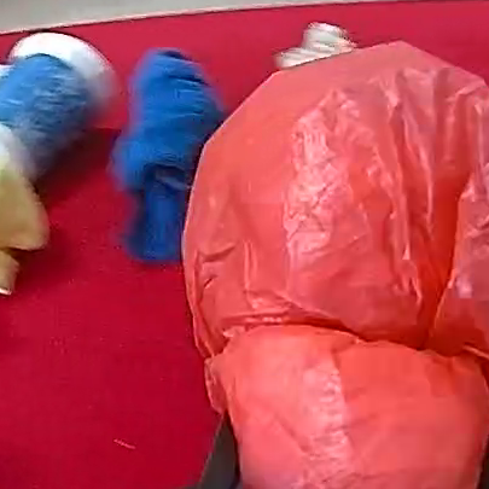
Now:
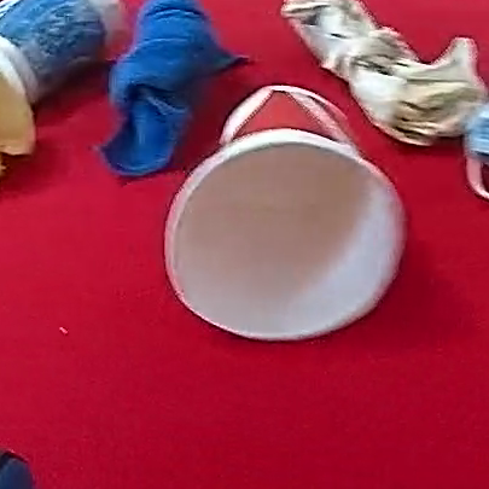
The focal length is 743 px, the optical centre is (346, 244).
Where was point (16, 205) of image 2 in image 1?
[38, 305]
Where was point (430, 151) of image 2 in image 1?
hidden
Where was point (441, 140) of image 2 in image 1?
hidden
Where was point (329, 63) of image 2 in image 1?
hidden
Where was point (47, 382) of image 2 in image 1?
out of view
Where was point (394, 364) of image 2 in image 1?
hidden
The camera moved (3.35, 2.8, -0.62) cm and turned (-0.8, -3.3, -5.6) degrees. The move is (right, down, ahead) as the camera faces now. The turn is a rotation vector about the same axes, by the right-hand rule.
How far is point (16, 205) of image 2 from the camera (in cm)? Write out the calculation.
Match in image 1: (38, 305)
Lens distortion: too large to triangulate
Depth by eye: about 32.1 cm
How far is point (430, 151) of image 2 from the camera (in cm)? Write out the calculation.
Match in image 1: hidden, so can't triangulate
Depth by eye: about 33.1 cm
